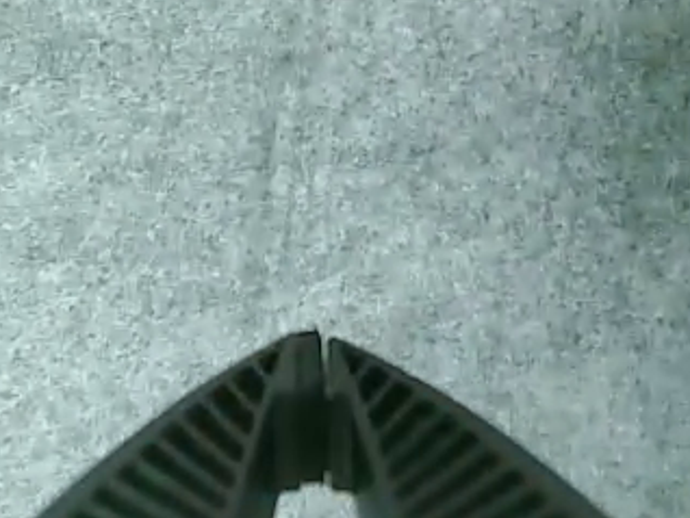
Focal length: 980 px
[request] Is the point at x=346, y=150 nearer than 0.6 meters to the camera or not? True or false?
[reply] true
[request] Where along the depth axis is the point at x=280, y=150, counting from the camera in metres? A rough figure will do.
[reply] 0.27
[request] Could you check if the point at x=237, y=224 is closer to the camera than 0.42 meters? True or false?
[reply] true
